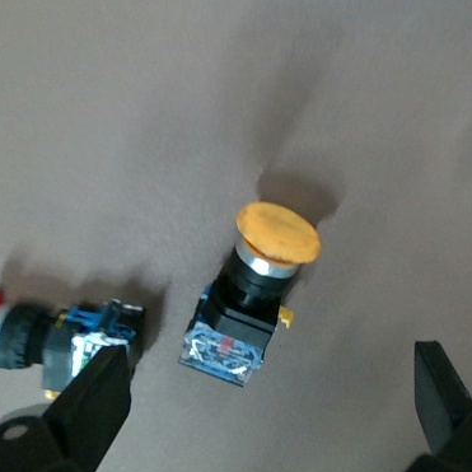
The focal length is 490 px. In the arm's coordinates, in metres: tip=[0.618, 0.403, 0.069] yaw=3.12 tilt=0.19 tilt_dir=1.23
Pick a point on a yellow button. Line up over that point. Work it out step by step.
Yellow button: pixel (251, 286)
Where the gripper would land: (284, 283)
Error right in the image ≈ -0.014 m
Error up in the image ≈ -0.002 m
Image right, in the arm's axes = (cos(yaw), sin(yaw)) = (cos(3.12), sin(3.12)) = (-1.000, 0.022)
Image up, in the arm's axes = (-sin(yaw), cos(yaw)) = (-0.022, -1.000)
Move = error right × image right + error up × image up = -0.014 × (-1.000, 0.022) + (-0.002) × (-0.022, -1.000) = (0.014, 0.002) m
Goal = tip + move = (0.618, 0.403) + (0.014, 0.002) = (0.632, 0.405) m
Length of the move = √(0.014² + 0.002²) = 0.014 m
Lined up to begin with (within 0.02 m)? 0.014 < 0.02, so yes
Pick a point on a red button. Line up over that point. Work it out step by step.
Red button: pixel (33, 332)
Where the gripper would land: (284, 283)
Error right in the image ≈ -0.115 m
Error up in the image ≈ -0.029 m
Image right, in the arm's axes = (cos(yaw), sin(yaw)) = (cos(3.12), sin(3.12)) = (-1.000, 0.022)
Image up, in the arm's axes = (-sin(yaw), cos(yaw)) = (-0.022, -1.000)
Move = error right × image right + error up × image up = -0.115 × (-1.000, 0.022) + (-0.029) × (-0.022, -1.000) = (0.116, 0.026) m
Goal = tip + move = (0.618, 0.403) + (0.116, 0.026) = (0.734, 0.429) m
Length of the move = √(0.116² + 0.026²) = 0.119 m
Lined up to begin with (within 0.02 m)? 0.119 ≥ 0.02, so no
